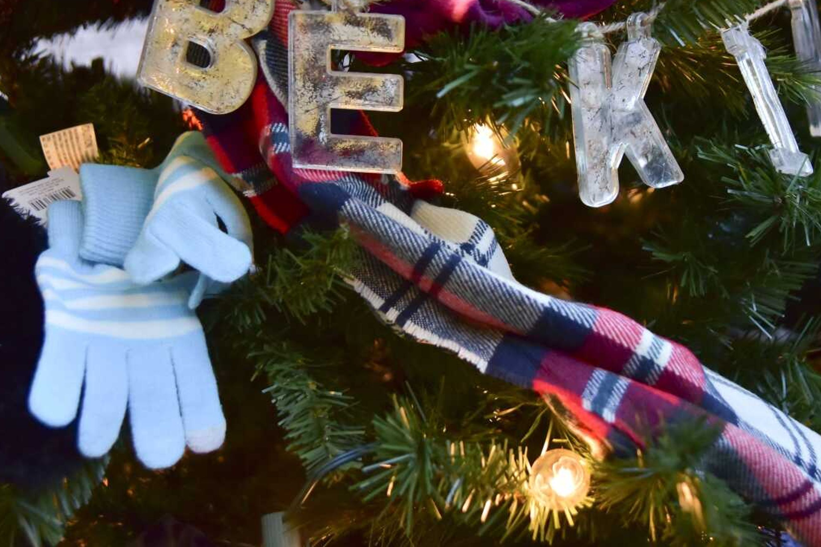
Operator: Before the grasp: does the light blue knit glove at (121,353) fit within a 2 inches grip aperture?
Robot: no
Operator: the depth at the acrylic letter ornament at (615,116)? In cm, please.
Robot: Close to 69.0 centimetres.
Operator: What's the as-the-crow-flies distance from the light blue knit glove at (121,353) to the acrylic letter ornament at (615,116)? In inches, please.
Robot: Straight line: 12.0 inches.
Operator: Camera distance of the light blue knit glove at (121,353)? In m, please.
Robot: Approximately 0.638 metres.
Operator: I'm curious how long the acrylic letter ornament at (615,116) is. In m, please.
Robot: 0.098 metres.
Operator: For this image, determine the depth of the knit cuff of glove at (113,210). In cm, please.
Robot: 68.5 centimetres, roughly.
